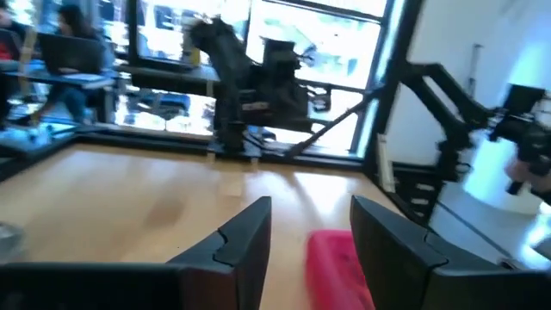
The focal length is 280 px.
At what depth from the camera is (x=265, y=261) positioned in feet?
0.289

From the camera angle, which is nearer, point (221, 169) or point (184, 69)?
point (221, 169)

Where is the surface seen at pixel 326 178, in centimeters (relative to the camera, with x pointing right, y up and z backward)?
(12.0, -5.1, -68.5)

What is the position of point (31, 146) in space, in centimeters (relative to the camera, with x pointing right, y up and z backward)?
(-45.7, 2.0, -51.2)

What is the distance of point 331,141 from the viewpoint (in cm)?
77.4

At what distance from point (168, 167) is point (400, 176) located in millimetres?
601

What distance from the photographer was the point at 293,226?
0.460 meters

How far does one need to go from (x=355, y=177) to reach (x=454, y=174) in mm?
308

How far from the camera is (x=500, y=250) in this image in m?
2.110

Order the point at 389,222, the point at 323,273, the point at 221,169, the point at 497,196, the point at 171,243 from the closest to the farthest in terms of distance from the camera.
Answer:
the point at 389,222 < the point at 323,273 < the point at 171,243 < the point at 221,169 < the point at 497,196

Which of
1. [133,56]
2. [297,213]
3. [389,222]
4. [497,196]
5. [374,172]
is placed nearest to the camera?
[389,222]

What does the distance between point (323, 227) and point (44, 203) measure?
42.5 cm

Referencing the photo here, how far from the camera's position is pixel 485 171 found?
3008 mm

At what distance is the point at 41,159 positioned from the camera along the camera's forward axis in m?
0.522

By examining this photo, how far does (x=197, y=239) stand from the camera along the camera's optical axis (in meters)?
0.386

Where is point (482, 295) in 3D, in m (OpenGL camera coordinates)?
(0.032, -0.022, -0.043)

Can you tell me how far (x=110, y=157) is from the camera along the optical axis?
590 millimetres

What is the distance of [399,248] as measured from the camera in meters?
0.068

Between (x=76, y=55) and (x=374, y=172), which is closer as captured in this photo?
(x=374, y=172)

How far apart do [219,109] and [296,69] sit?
0.937 ft

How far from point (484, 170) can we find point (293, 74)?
11.048 ft

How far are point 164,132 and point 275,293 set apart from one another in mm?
577

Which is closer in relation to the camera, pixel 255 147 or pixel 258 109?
pixel 258 109
